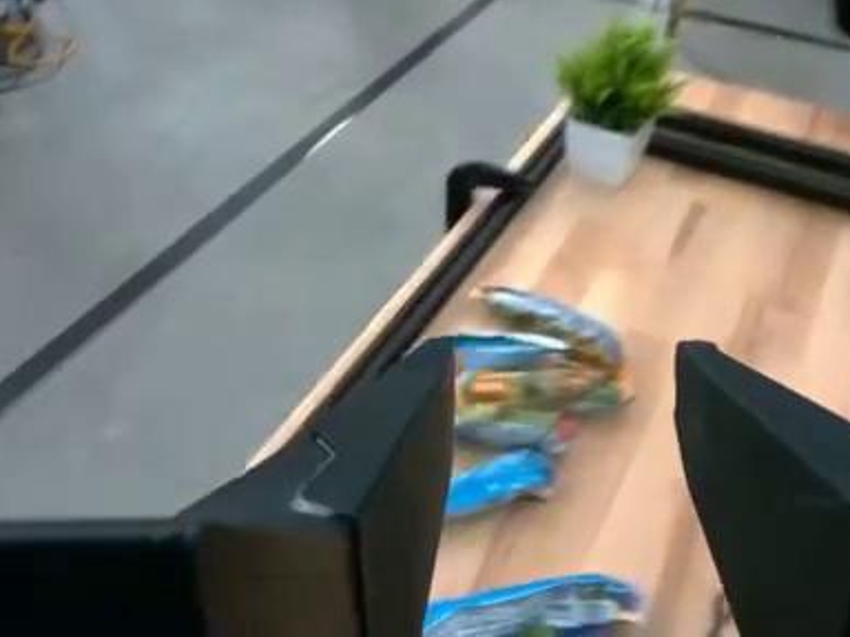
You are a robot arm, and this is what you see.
[request] how big is the small potted plant lengthwise
A rough figure will do.
[reply] 143 mm.
[request] how wide would u say the small potted plant is
A rough figure will do.
[reply] 96 mm.
[request] Find the distance between the small potted plant and the camera. A rough figure will do.
[reply] 624 mm.
